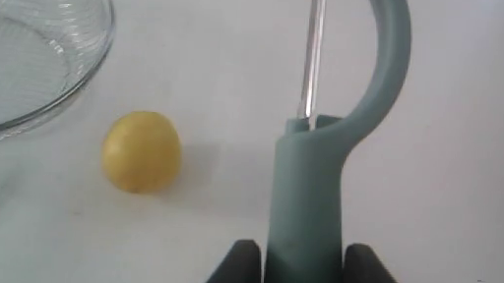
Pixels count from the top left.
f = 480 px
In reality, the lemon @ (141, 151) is 2.2 inches wide.
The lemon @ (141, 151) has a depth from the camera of 13.4 inches.
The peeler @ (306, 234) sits 4.3 inches from the camera.
